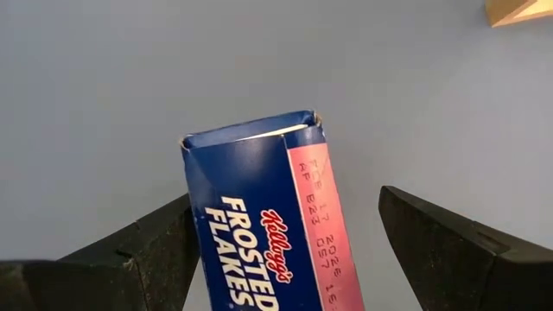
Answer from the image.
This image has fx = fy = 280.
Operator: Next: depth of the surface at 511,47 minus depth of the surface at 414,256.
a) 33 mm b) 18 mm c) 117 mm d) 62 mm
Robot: c) 117 mm
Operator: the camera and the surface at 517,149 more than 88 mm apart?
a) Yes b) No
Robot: a) Yes
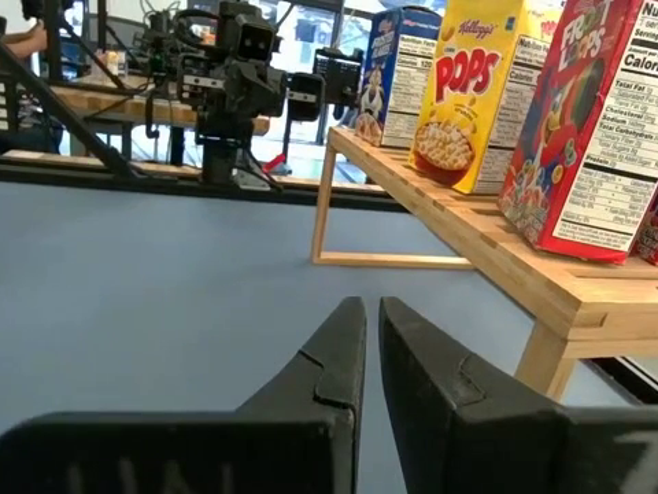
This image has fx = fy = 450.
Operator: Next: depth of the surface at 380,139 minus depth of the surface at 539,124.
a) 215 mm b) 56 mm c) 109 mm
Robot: a) 215 mm
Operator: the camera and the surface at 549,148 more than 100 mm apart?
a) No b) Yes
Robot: b) Yes
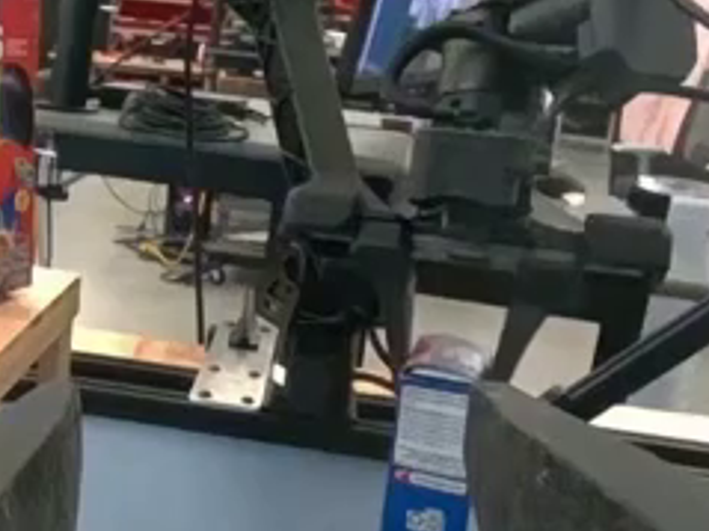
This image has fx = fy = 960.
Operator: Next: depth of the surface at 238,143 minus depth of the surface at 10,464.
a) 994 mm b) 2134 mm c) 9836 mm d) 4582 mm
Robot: a) 994 mm
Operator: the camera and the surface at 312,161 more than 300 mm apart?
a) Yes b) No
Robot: a) Yes
